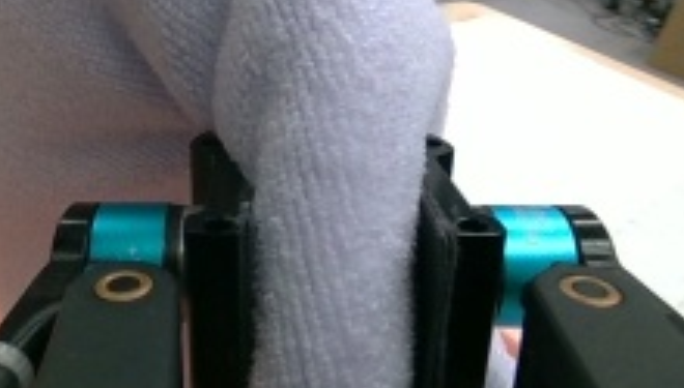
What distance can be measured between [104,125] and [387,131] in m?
0.049

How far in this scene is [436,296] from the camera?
0.081 metres

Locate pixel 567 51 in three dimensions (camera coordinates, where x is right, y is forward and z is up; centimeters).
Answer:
(23.0, 72.6, 15.0)

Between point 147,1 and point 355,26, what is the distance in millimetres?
31

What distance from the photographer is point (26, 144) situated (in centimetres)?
11.3

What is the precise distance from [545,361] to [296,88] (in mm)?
40

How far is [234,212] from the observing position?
78 mm

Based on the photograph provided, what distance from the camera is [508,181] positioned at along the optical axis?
1.471 feet

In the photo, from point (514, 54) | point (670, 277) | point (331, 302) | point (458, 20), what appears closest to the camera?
point (331, 302)

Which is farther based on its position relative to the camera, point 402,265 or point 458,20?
point 458,20

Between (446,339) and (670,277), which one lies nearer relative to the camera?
(446,339)

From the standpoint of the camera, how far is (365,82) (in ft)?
0.270

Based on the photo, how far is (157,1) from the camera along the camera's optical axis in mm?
89

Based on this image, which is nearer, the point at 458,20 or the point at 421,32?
the point at 421,32

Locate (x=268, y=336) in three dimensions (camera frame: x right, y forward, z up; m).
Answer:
(-0.009, 0.079, -0.017)

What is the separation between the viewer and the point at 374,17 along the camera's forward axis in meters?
0.084

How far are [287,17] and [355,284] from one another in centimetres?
3.3

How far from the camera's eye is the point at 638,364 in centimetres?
6.6

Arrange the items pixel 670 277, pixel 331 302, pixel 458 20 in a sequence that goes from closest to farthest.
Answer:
1. pixel 331 302
2. pixel 670 277
3. pixel 458 20

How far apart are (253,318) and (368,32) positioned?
0.037 metres

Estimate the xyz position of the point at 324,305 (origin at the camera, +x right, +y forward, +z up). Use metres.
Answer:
(-0.002, 0.078, -0.013)

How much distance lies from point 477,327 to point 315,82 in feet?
0.112

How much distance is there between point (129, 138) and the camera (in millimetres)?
107
